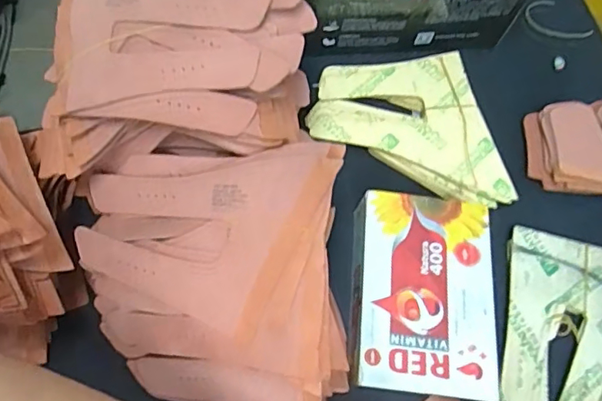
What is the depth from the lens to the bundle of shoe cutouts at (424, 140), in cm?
54.0
